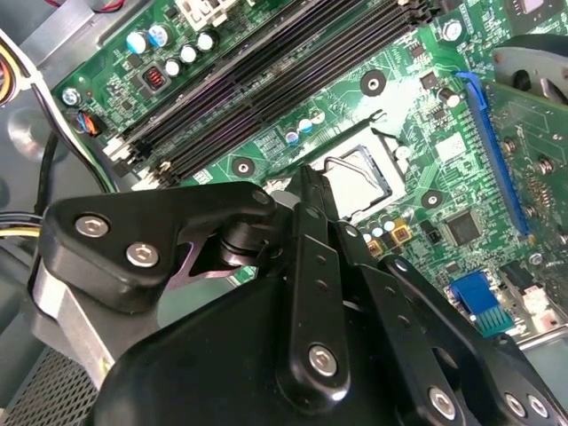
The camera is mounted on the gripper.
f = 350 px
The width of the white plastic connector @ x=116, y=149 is 1 cm.
